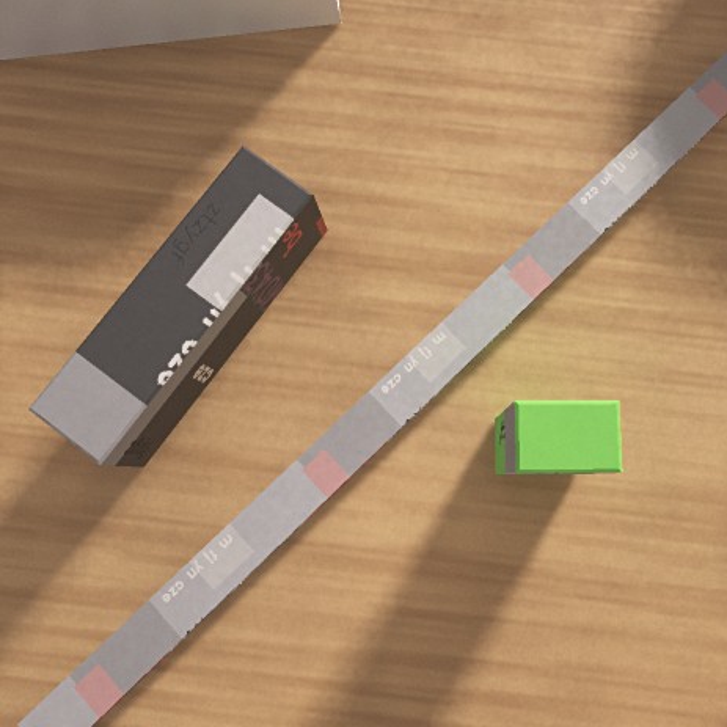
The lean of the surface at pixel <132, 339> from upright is 90 degrees.
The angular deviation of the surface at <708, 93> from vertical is 90 degrees.
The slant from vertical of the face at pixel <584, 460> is 89 degrees.
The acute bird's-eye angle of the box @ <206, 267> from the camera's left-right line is 53 degrees.
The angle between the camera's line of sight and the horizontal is 82 degrees.
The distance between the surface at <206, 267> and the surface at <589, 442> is 10.5 centimetres.
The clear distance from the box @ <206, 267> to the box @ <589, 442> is 7.2 centimetres.
